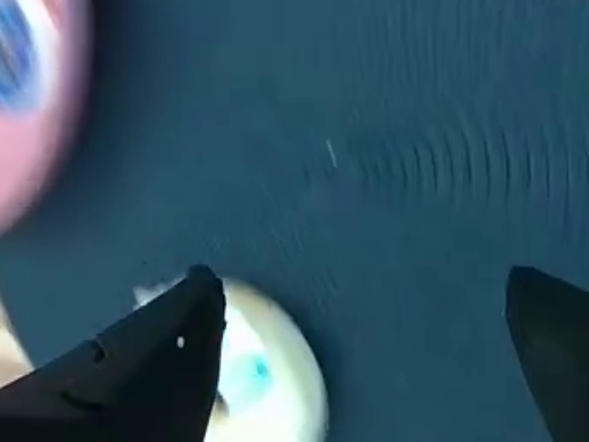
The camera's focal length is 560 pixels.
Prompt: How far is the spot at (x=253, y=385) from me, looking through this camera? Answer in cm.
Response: 19.4cm

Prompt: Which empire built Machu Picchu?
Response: The Inca Empire

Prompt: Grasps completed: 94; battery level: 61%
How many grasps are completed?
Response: 94 grasps have been completed.

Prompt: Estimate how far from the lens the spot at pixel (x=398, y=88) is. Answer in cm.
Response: 17.7cm

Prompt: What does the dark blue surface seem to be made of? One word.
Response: Fabric

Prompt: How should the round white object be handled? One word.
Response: Gently

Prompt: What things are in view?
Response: Blue cloth, pink round object, white round object, black gripper fingers

